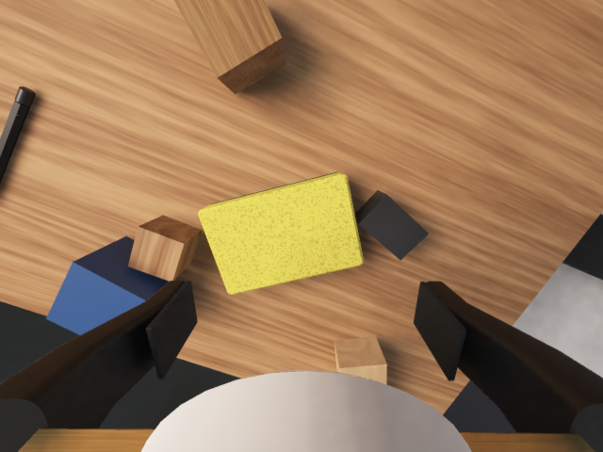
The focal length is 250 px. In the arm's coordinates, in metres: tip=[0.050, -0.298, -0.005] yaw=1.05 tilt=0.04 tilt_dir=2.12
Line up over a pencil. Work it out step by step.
Pencil: at (14, 125)
Where the gripper would land: (302, 242)
Gap right in the picture ≈ -0.214 m
Gap up in the picture ≈ 0.085 m
Picture right, in the arm's axes = (cos(yaw), sin(yaw)) = (cos(1.05), sin(1.05)) = (0.498, 0.867)
Picture up, in the arm's axes = (-sin(yaw), cos(yaw)) = (-0.867, 0.498)
Move = gap right · picture right + gap up · picture up = -0.214 · (0.498, 0.867) + 0.085 · (-0.867, 0.498) = (-0.180, -0.143) m
Goal = tip + move = (0.050, -0.298) + (-0.180, -0.143) = (-0.130, -0.441) m
Length of the move = √((-0.180)² + (-0.143)²) = 0.230 m
Lined up to begin with (within 0.02 m)? 0.230 ≥ 0.02, so no
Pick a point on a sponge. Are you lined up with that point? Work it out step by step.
Sponge: at (284, 234)
Where the gripper would land: (302, 242)
Gap right in the picture ≈ -0.014 m
Gap up in the picture ≈ 0.007 m
Picture right, in the arm's axes = (cos(yaw), sin(yaw)) = (cos(1.05), sin(1.05)) = (0.498, 0.867)
Picture up, in the arm's axes = (-sin(yaw), cos(yaw)) = (-0.867, 0.498)
Move = gap right · picture right + gap up · picture up = -0.014 · (0.498, 0.867) + 0.007 · (-0.867, 0.498) = (-0.013, -0.009) m
Goal = tip + move = (0.050, -0.298) + (-0.013, -0.009) = (0.037, -0.307) m
Length of the move = √((-0.013)² + (-0.009)²) = 0.016 m
Lined up (within 0.02 m)? 0.016 < 0.02, so yes
